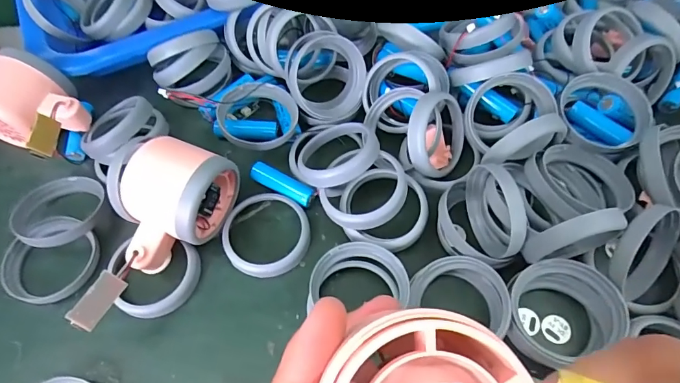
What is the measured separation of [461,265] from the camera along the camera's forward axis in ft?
0.866

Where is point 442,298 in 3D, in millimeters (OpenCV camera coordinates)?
(65, 68, 280)

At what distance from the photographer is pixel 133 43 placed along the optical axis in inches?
13.71

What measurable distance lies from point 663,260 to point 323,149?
23.3cm

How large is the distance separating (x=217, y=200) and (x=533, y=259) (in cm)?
20.2

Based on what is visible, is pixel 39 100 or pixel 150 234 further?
pixel 39 100

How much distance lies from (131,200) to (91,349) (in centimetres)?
9.4

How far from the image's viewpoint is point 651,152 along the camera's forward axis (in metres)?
0.259

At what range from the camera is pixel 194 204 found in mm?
258

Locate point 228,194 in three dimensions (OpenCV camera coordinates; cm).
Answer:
(-7.7, 0.2, 30.0)

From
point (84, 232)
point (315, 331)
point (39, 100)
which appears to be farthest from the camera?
point (39, 100)

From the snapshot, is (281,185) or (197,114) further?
(197,114)

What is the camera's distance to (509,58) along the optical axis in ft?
1.028

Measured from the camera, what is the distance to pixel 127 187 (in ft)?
0.874

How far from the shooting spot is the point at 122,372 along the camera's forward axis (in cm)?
26.1

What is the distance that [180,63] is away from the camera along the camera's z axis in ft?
1.103

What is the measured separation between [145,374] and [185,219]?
9.7 centimetres

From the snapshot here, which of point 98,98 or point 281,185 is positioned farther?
point 98,98

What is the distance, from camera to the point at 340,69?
362 millimetres

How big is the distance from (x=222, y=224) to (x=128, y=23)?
20.2 cm

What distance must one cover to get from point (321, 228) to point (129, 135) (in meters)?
0.151

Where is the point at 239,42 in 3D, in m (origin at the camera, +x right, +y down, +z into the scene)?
(-0.080, -0.119, 0.348)

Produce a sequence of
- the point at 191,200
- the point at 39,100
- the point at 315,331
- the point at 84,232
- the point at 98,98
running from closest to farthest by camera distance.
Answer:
the point at 315,331
the point at 191,200
the point at 84,232
the point at 39,100
the point at 98,98
